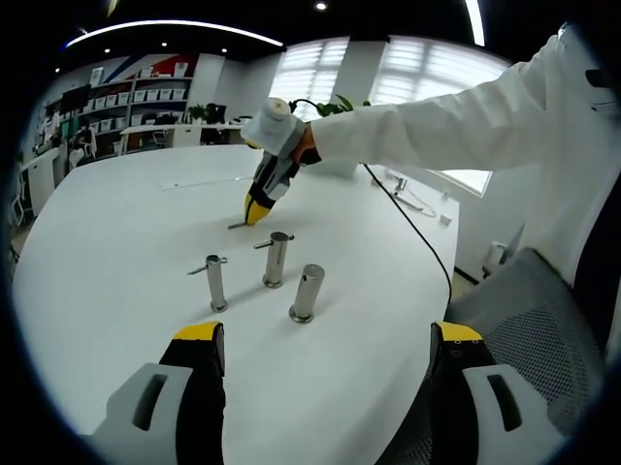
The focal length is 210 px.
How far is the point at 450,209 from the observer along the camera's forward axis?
1064 millimetres

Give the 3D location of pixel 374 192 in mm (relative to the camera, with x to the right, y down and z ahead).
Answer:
(201, -177, 795)

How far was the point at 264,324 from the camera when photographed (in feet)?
0.614

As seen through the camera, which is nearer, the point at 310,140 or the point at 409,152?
the point at 409,152

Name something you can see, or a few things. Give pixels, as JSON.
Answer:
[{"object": "ceiling strip", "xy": [171, 22]}]

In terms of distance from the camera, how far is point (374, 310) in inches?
9.58

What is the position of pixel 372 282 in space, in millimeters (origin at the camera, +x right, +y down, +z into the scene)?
(72, 69, 294)

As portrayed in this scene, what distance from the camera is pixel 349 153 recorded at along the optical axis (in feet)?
0.917

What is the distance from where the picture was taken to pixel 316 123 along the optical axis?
270mm

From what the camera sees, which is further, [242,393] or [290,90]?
[290,90]

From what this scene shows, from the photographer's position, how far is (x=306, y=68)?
2.760 metres

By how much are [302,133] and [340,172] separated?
0.625 meters

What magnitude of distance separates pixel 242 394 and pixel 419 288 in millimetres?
297

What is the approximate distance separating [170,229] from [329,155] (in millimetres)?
279

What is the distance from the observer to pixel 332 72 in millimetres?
2494

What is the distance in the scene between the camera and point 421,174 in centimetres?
214.3

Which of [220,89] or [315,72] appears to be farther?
[220,89]

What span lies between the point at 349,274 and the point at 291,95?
3904mm
